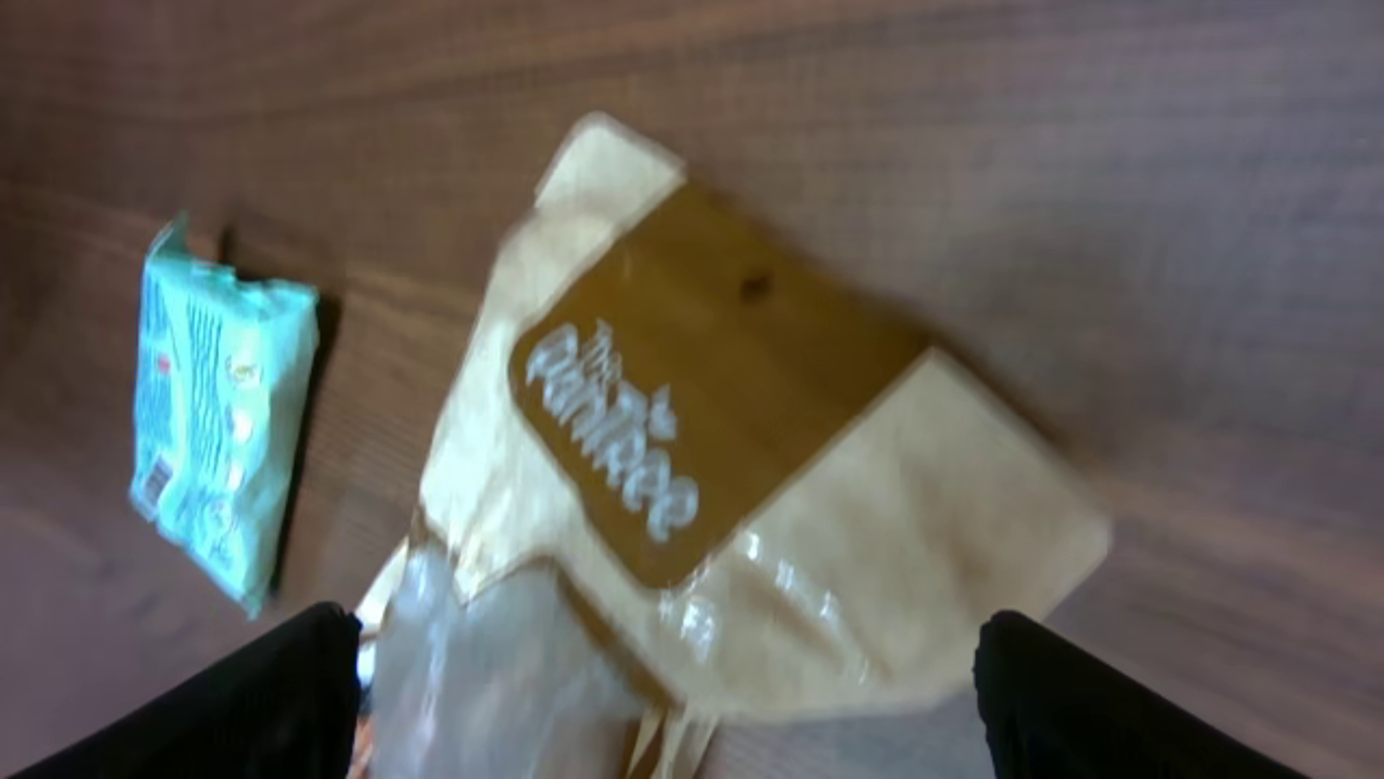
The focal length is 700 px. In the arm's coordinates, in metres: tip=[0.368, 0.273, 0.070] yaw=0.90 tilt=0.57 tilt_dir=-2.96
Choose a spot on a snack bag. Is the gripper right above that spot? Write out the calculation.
Snack bag: pixel (719, 440)
Where the gripper would land: (743, 592)
Error right in the image ≈ -0.007 m
Error up in the image ≈ 0.024 m
Image right, in the arm's axes = (cos(yaw), sin(yaw)) = (cos(0.90), sin(0.90)) = (0.622, 0.783)
Image up, in the arm's axes = (-sin(yaw), cos(yaw)) = (-0.783, 0.622)
Move = error right × image right + error up × image up = -0.007 × (0.622, 0.783) + 0.024 × (-0.783, 0.622) = (-0.023, 0.009) m
Goal = tip + move = (0.368, 0.273) + (-0.023, 0.009) = (0.345, 0.282) m
Length of the move = √((-0.023)² + 0.009²) = 0.025 m
Lined up (within 0.02 m)? 0.025 ≥ 0.02, so no
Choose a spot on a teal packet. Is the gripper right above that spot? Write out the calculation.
Teal packet: pixel (228, 332)
Where the gripper would land: (743, 592)
Error right in the image ≈ -0.187 m
Error up in the image ≈ 0.043 m
Image right, in the arm's axes = (cos(yaw), sin(yaw)) = (cos(0.90), sin(0.90)) = (0.622, 0.783)
Image up, in the arm's axes = (-sin(yaw), cos(yaw)) = (-0.783, 0.622)
Move = error right × image right + error up × image up = -0.187 × (0.622, 0.783) + 0.043 × (-0.783, 0.622) = (-0.150, -0.120) m
Goal = tip + move = (0.368, 0.273) + (-0.150, -0.120) = (0.218, 0.153) m
Length of the move = √((-0.150)² + (-0.120)²) = 0.192 m
Lined up (within 0.02 m)? 0.192 ≥ 0.02, so no
